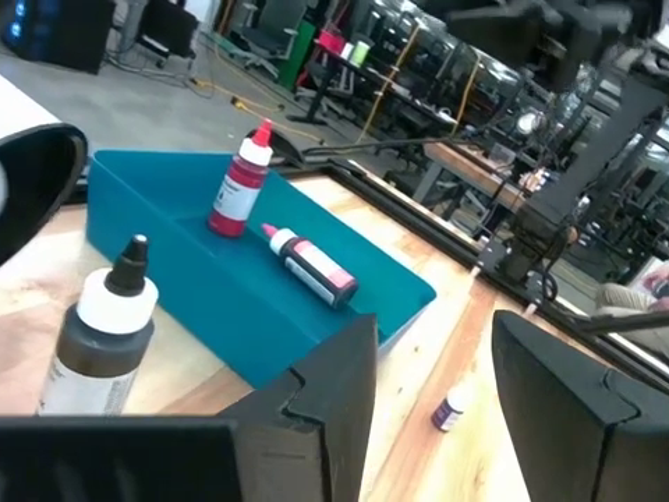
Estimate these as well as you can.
From the camera's viewpoint, does the small bottle at column 108, row 322 sit closer or farther than the red bottle at column 247, row 173?
Answer: Closer.
Does the black cap at column 123, row 283 have to move farther from or closer to the camera to get to the red bottle at column 247, row 173?
Answer: Farther.
Picture the camera frozen in place: which way must the small bottle at column 108, row 322 move to reach the horizontal centre of the image?
Answer: Right.
quick one: in the image, would the red bottle at column 247, row 173 go down or up to get to the black cap at column 123, row 283?
Answer: Down.
which way would the black cap at column 123, row 283 have to go, left or right, to be in the middle of the frame horizontally?
Answer: Right.
Looking at the picture, is the red bottle at column 247, row 173 down or up from the small bottle at column 108, row 322? Just say which.
Answer: Up.
